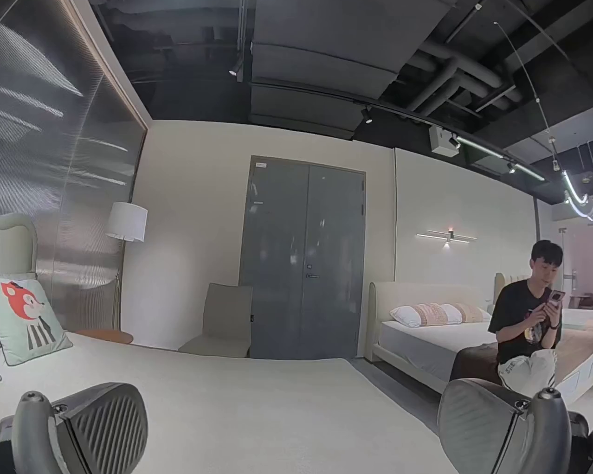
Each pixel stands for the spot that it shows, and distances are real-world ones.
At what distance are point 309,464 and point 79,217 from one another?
233.5cm

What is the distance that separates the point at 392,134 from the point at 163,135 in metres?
3.082

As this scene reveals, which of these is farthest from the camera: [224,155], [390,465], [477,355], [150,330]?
[224,155]

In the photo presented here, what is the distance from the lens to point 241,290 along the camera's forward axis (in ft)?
6.621

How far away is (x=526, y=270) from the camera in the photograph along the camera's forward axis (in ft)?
11.915

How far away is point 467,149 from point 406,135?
127.5cm

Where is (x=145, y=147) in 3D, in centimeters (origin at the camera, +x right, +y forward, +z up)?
(-185.7, 282.5, 113.9)

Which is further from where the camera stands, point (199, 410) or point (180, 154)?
point (180, 154)

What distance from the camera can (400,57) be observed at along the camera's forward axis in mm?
1789

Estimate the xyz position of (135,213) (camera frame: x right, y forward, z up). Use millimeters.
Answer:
(-1369, 1984, 222)

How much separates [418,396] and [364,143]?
3012 mm

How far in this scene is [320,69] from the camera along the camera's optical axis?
83.26 inches

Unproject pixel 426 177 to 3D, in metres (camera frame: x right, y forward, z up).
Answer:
(1.843, 3.429, 0.866)

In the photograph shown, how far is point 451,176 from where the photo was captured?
3533 millimetres

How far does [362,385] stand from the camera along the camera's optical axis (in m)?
0.965

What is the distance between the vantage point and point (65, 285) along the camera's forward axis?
4.963ft

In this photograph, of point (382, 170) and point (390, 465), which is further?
point (382, 170)

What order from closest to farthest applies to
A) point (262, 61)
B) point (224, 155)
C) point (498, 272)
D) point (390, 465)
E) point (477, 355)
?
point (390, 465) → point (477, 355) → point (262, 61) → point (224, 155) → point (498, 272)

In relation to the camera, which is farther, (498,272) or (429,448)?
(498,272)

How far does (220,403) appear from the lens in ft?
2.395

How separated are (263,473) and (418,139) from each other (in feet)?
13.684

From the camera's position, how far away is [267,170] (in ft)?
9.994

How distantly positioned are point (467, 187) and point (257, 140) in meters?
3.225
